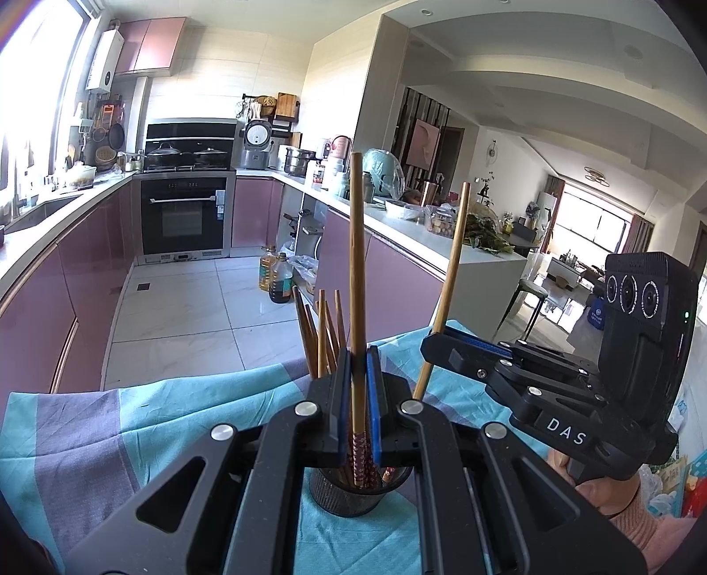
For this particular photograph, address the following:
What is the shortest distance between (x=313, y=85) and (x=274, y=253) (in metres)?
1.751

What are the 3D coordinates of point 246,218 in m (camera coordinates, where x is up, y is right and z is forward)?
(0.597, -0.971, 2.222)

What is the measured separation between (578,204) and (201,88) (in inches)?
276.50

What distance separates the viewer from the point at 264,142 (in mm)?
2234

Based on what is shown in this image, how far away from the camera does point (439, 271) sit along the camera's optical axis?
0.825 metres

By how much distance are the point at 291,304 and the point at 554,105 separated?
3575mm

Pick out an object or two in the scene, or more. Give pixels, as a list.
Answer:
- black mesh holder [349, 498]

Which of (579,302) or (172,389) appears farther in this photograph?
(579,302)

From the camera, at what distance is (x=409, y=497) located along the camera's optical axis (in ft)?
0.774

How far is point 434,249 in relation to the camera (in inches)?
33.35

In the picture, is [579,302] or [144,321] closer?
[144,321]

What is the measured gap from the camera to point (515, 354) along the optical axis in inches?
5.83

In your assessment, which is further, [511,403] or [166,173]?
[166,173]

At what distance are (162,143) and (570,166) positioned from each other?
6.613 metres

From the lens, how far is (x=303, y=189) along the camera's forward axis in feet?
5.325

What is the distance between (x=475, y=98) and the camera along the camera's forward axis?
2.916 meters

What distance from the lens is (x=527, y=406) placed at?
0.093m

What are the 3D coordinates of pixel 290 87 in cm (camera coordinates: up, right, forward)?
(207.9, -68.5, 224.8)
